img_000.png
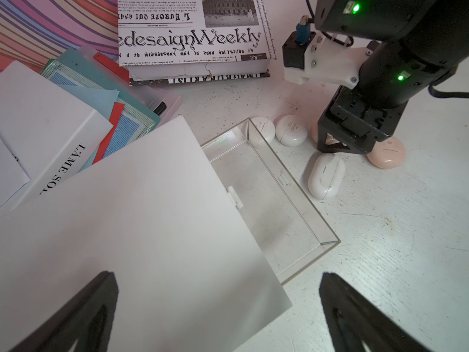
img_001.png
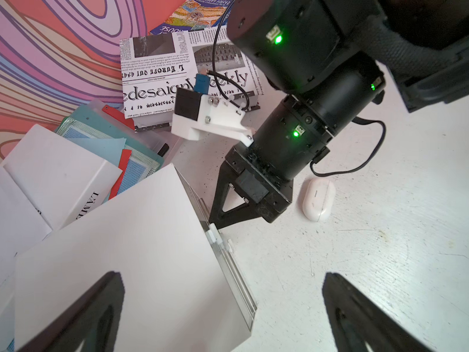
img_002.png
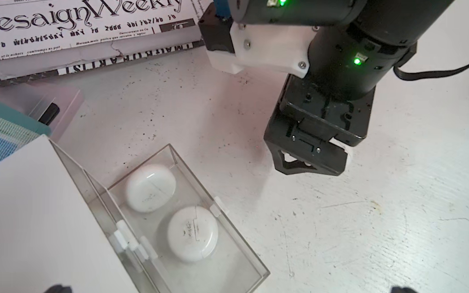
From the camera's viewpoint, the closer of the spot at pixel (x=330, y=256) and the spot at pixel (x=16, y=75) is the spot at pixel (x=330, y=256).
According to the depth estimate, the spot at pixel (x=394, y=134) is thirty-six centimetres from the camera.
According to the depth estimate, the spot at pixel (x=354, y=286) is twenty-nine centimetres from the camera.
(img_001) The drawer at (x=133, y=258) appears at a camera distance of seventeen centimetres.
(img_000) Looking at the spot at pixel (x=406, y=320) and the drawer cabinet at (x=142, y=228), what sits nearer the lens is the drawer cabinet at (x=142, y=228).
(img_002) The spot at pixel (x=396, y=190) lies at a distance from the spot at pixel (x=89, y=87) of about thirty-nine centimetres.
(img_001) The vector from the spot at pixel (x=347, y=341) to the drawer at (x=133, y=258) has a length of sixteen centimetres.
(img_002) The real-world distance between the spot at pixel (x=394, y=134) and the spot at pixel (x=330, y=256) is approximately sixteen centimetres.
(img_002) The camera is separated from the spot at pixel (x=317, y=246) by thirty-one centimetres.
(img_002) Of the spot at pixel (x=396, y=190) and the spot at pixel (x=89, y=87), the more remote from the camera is the spot at pixel (x=89, y=87).
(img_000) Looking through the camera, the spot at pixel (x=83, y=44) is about thirty-eight centimetres away.
